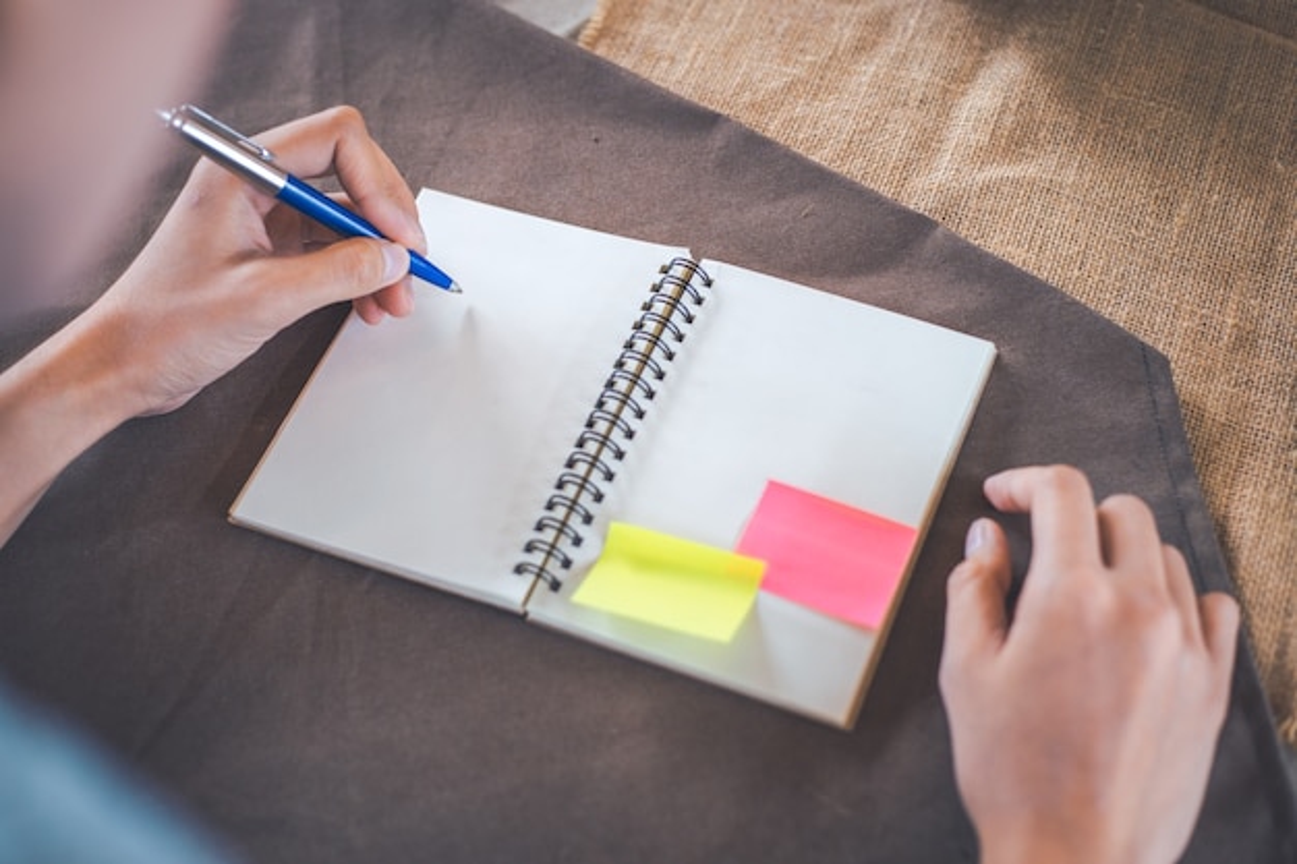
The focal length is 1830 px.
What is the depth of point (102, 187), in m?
0.85
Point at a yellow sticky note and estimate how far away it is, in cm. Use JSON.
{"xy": [672, 583], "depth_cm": 69.3}
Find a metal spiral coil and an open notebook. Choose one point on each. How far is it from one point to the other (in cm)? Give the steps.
Metal spiral coil: at (614, 419), depth: about 72.2 cm
Open notebook: at (635, 452), depth: about 72.3 cm
Offset in the image plane: about 1.5 cm
Depth offset = 72.3 - 72.2 = 0.1 cm
Total distance = sqrt(offset in the image plane^2 + depth offset^2) = sqrt(1.5^2 + 0.1^2) = 1.5 cm
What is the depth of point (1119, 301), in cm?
75.7
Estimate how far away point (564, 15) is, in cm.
90.2
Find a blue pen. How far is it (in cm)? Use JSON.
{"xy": [282, 183], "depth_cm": 73.8}
